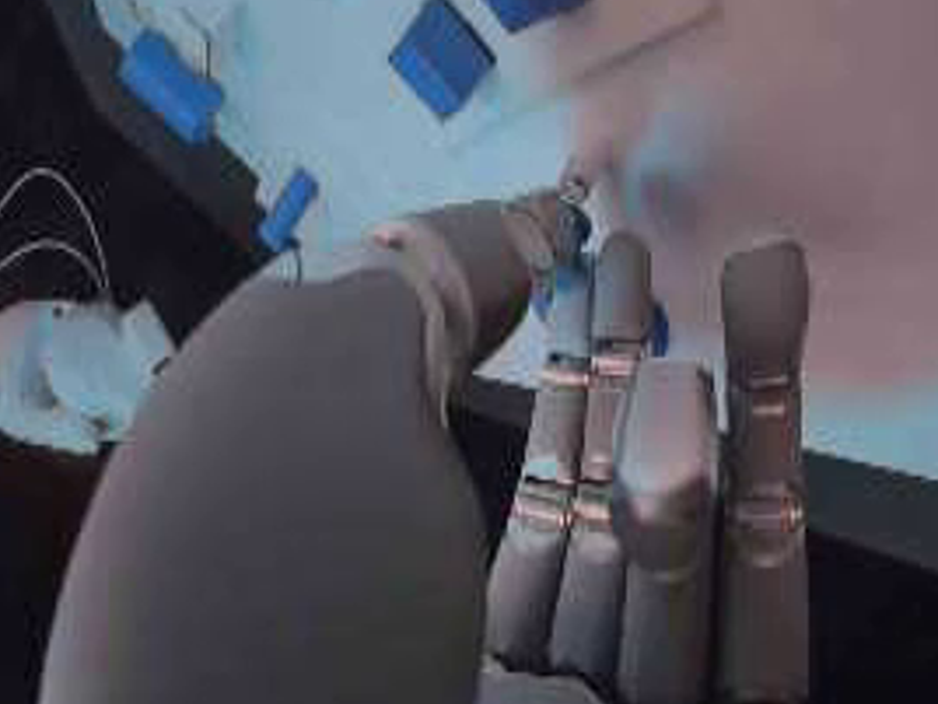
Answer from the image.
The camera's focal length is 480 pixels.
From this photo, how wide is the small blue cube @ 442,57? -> 0.022 m
